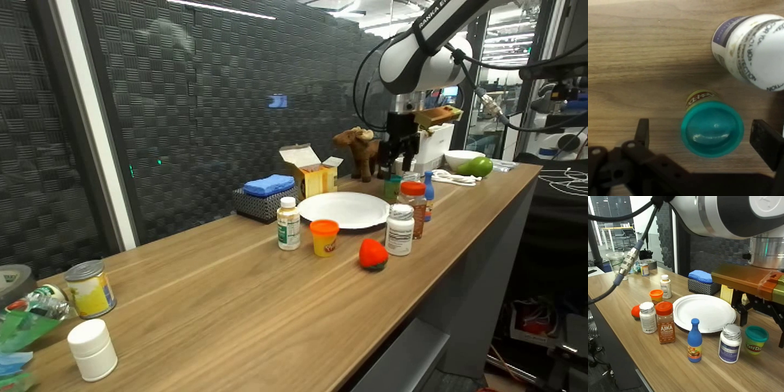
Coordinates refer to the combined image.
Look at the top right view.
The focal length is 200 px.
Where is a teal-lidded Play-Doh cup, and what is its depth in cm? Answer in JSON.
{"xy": [713, 129], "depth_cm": 16.4}
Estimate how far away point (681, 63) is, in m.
0.197
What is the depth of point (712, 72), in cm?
19.9
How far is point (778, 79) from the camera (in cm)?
11.4
